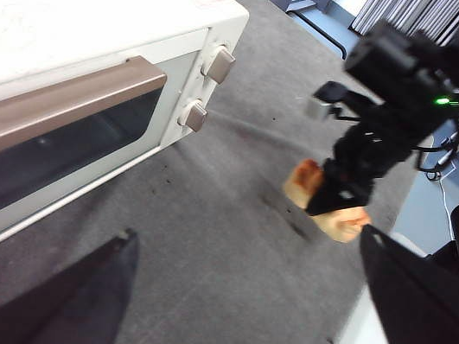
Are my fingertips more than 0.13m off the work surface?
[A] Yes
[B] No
[A]
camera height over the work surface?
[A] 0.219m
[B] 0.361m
[B]
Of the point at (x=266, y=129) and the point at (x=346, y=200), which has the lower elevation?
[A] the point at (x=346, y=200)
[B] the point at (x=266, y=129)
[B]
